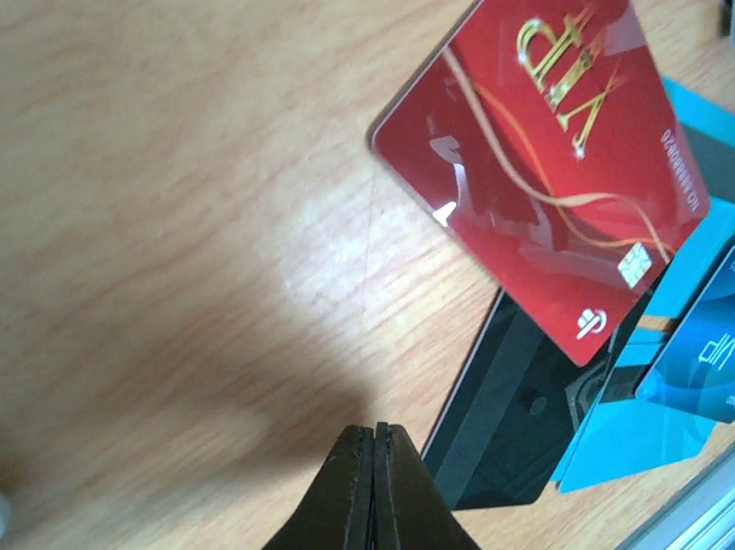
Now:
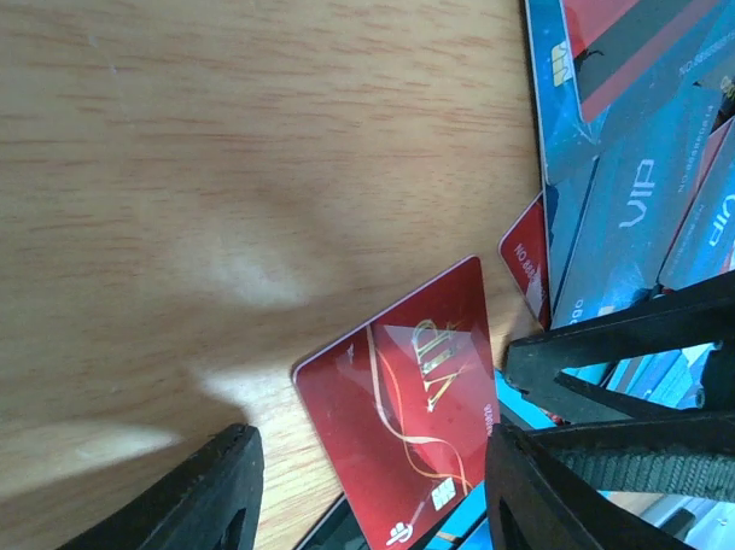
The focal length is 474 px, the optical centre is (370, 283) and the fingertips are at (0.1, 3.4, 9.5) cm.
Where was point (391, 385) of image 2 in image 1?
[512, 133]
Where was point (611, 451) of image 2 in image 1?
out of view
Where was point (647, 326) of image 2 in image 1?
out of view
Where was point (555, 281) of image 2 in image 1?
out of view
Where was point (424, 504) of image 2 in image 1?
[612, 283]
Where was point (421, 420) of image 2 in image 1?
[572, 172]
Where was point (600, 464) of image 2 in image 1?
out of view
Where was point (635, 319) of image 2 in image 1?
out of view
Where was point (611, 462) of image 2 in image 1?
out of view
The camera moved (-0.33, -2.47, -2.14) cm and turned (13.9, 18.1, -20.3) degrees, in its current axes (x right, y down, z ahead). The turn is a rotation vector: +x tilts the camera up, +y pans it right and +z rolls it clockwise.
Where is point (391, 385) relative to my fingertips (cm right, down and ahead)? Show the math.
Same point in image 1: (512, 133)
Lens distortion: small
With the camera's turn undone = (512, 133) rotated by (-13.9, -18.1, 20.3) degrees = (378, 283)
Shift in y = 283 − 385 = -102 px
Pixels from centre = 283 − 283 = 0 px
Depth = (focal length × move down − pixels from centre × move ahead) / shift = (474 × (-2.47) − 0 × (-2.14)) / (-102) = (-1170.78 − 0) / (-102) = -1170.78 / (-102) = 11.5 cm
Right of the camera = (x − centre x) × depth / focal length = (391 − 370) × 11.5 / 474 = 0.5 cm
Down from the camera = (y − centre y) × depth / focal length = (385 − 283) × 11.5 / 474 = 2.5 cm
Offset = (right, down, depth) − fingertips = (0.5, 2.5, 11.5) − (0.1, 3.4, 9.5) = (0.4, -0.9, 2.0) cm
Is that point where the fingertips would close? no
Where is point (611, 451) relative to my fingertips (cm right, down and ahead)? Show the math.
Same point in image 1: out of view, so can't triangulate
Estimated depth ≈ 8.8 cm
Right of the camera = (x − centre x) × depth / focal length = (611 − 370) × 8.8 / 474 = 4.5 cm
Down from the camera = (y − centre y) × depth / focal length = (451 − 283) × 8.8 / 474 = 3.1 cm
Offset = (right, down, depth) − fingertips = (4.5, 3.1, 8.8) − (0.1, 3.4, 9.5) = (4.4, -0.3, -0.7) cm
Is that point where the fingertips would close? maybe
